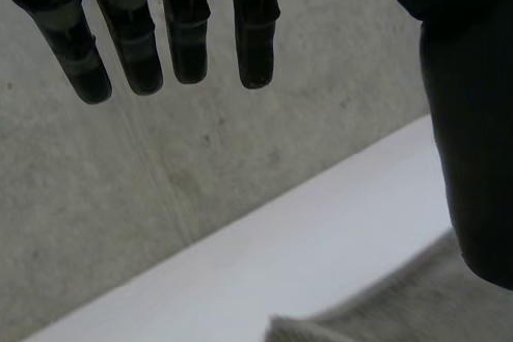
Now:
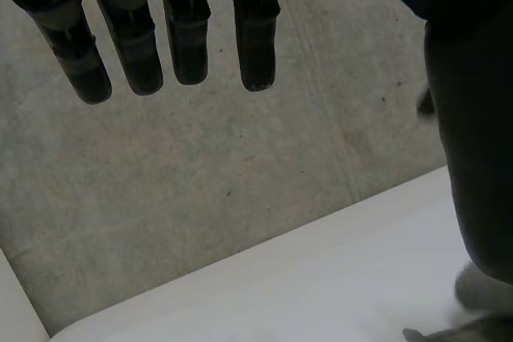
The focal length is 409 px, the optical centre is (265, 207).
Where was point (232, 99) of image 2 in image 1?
[30, 143]
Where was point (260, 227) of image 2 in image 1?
[80, 288]
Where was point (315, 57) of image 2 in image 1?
[129, 95]
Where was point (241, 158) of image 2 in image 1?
[48, 211]
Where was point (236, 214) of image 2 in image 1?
[47, 278]
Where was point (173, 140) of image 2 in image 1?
out of view
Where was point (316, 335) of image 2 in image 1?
out of view
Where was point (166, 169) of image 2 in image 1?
out of view
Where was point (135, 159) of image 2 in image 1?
out of view
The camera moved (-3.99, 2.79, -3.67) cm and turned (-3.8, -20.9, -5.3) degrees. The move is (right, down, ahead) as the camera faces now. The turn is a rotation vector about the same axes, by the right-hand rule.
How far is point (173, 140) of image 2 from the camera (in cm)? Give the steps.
Same point in image 1: out of view, so can't triangulate
Depth by eye ≈ 65.4 cm
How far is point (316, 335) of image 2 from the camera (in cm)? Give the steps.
Same point in image 1: out of view, so can't triangulate
Depth by eye ≈ 36.5 cm
